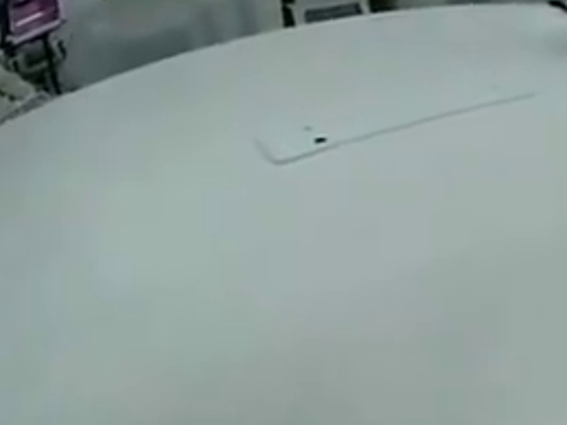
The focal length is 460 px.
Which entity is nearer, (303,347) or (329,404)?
(329,404)

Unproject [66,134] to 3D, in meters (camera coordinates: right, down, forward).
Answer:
(-0.307, -0.110, 0.589)

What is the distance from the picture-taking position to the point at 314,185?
33.4 centimetres

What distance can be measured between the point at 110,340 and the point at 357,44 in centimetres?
62.4

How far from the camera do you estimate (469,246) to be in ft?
0.801

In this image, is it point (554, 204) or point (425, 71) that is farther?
point (425, 71)

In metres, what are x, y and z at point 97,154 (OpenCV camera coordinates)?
(-0.211, -0.066, 0.486)

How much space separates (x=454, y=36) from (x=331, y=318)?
2.219 ft

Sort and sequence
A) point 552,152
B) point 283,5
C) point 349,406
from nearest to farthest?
point 349,406 → point 552,152 → point 283,5

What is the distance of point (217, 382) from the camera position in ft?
0.654

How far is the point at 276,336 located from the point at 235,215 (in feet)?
0.393

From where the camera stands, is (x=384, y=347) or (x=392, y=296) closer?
(x=384, y=347)

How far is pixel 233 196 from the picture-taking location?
13.48 inches

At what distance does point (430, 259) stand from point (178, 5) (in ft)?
3.219

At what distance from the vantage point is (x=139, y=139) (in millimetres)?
494

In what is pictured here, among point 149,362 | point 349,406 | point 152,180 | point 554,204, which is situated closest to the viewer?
point 349,406

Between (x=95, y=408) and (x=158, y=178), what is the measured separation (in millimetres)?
228

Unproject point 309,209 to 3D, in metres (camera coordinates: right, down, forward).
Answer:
(0.017, -0.002, 0.306)

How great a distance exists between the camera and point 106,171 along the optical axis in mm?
437

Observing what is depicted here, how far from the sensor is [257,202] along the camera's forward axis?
0.326 metres

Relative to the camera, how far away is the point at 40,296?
28.5cm

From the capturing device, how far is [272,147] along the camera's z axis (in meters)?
0.401

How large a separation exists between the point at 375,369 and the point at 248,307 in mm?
78
